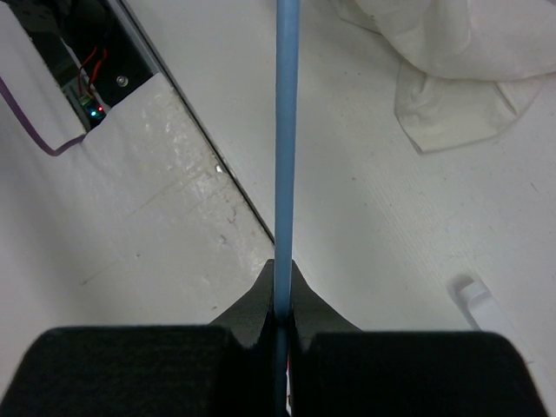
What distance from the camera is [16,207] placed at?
448mm

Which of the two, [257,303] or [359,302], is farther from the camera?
[359,302]

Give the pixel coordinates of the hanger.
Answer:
(287,130)

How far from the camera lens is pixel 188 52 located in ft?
1.391

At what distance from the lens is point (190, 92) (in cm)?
42.3

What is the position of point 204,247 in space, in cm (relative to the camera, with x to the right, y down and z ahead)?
(-9.7, 4.0, 41.3)

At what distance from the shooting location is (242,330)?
0.237 ft

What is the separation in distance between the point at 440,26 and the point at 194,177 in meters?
0.312

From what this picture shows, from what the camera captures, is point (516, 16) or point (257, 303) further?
point (516, 16)

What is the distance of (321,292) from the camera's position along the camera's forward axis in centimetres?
40.0

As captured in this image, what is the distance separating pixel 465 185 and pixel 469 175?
0.041ft

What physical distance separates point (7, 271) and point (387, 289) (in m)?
0.489

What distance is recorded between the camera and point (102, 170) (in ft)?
1.421

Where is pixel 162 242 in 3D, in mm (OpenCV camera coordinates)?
(-150, 36, 420)

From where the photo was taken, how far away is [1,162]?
0.451 metres

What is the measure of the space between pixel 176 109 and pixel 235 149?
89 millimetres

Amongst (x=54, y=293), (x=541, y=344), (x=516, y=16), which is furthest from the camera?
(x=54, y=293)

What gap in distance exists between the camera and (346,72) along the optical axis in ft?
1.309
